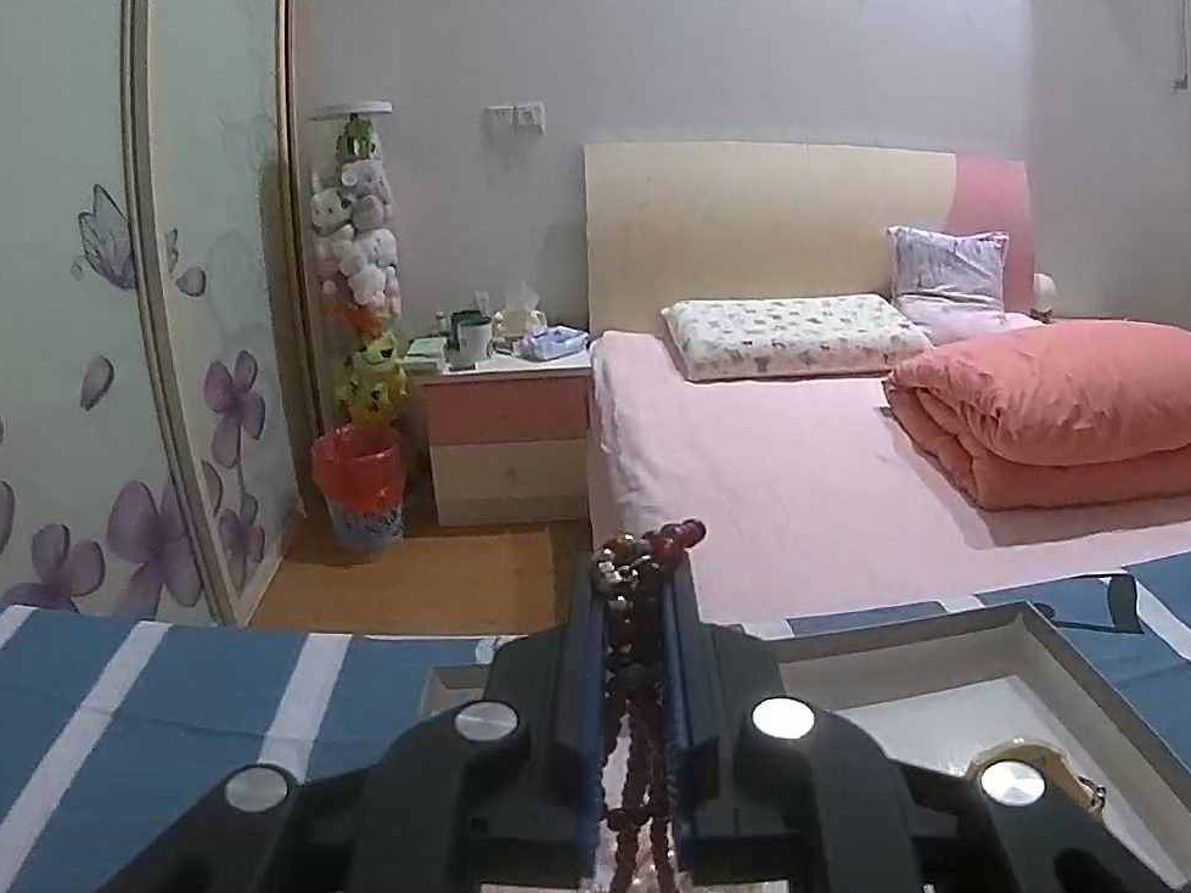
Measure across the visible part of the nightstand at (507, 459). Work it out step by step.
True size ≈ 46.6 cm
Edges: (501, 354), (511, 521)
Apparent size = √((511 − 501)² + (521 − 354)²) = 167 px
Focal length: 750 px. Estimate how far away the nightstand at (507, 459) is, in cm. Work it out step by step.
Distance = focal length × true size / apparent size = 750 × 46.6 / 167 = 209.3 cm
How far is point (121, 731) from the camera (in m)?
0.304
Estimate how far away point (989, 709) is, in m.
0.332
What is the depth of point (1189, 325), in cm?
248.7
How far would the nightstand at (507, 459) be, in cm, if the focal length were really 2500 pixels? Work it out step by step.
Distance = focal length × true size / apparent size = 2500 × 46.6 / 167 = 697.6 cm
